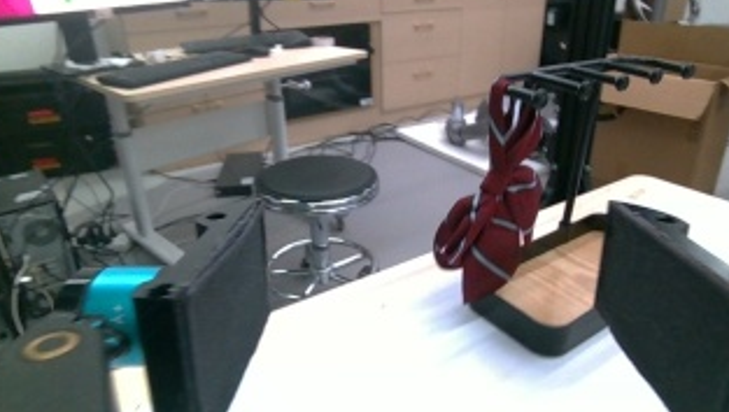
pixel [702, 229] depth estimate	1.8 feet
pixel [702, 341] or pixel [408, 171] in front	pixel [702, 341]
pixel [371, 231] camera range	6.2 feet
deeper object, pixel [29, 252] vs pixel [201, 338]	pixel [29, 252]
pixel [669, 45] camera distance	6.5 feet
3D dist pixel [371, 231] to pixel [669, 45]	4.7 feet
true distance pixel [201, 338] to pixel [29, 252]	5.2 feet
